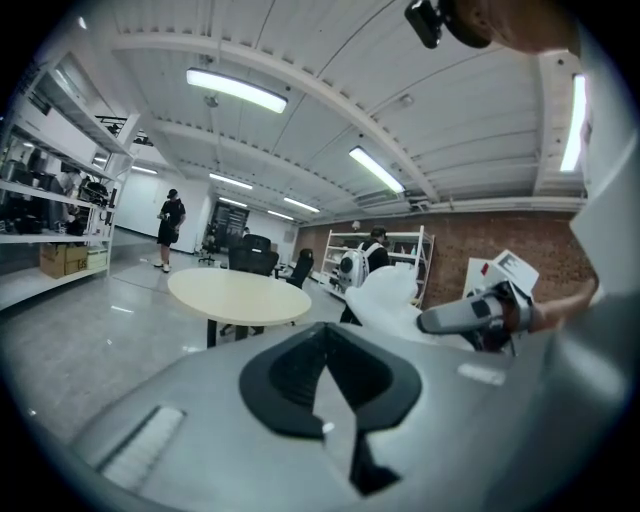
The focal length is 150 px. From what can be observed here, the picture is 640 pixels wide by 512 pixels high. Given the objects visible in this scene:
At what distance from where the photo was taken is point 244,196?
15.190 ft

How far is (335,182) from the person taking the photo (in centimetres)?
332.2

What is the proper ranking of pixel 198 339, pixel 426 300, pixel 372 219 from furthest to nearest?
pixel 372 219, pixel 426 300, pixel 198 339

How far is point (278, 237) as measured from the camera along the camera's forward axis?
527.7 cm

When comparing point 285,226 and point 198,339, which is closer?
point 198,339

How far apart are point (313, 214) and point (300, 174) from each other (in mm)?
2293

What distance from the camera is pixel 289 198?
414.0 centimetres

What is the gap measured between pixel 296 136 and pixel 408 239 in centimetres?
276.8

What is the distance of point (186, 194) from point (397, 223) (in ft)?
20.26

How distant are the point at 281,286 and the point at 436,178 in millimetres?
2935

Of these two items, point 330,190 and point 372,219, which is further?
point 372,219

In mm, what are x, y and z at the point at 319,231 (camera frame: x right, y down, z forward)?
(-106, -690, 5302)

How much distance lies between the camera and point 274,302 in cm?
82.5

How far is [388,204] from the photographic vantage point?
3.08 meters

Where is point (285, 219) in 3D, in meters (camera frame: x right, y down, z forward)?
(-1.328, -1.131, 5.273)

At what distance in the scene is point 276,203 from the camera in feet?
16.05

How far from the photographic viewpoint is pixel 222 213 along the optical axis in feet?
14.52

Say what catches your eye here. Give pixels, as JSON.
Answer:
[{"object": "soap dish", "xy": [384, 297]}]
